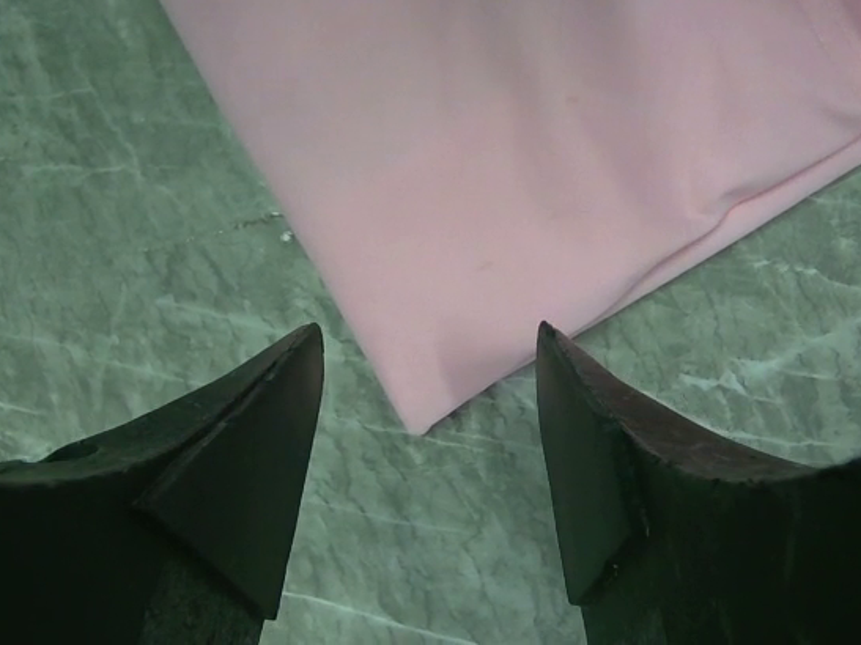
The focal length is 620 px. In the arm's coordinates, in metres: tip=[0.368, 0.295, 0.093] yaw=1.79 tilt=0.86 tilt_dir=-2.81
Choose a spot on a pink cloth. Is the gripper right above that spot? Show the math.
Pink cloth: at (510, 103)
Spot straight below the gripper: (457, 313)
Gap right in the picture ≈ 0.018 m
Gap up in the picture ≈ 0.072 m
Picture right, in the arm's axes = (cos(yaw), sin(yaw)) = (cos(1.79), sin(1.79)) = (-0.217, 0.976)
Picture up, in the arm's axes = (-sin(yaw), cos(yaw)) = (-0.976, -0.217)
Move = gap right · picture right + gap up · picture up = 0.018 · (-0.217, 0.976) + 0.072 · (-0.976, -0.217) = (-0.074, 0.002) m
Target = tip + move = (0.368, 0.295) + (-0.074, 0.002) = (0.294, 0.297) m
Length of the move = √((-0.074)² + 0.002²) = 0.074 m
Lined up (within 0.02 m)? 0.074 ≥ 0.02, so no
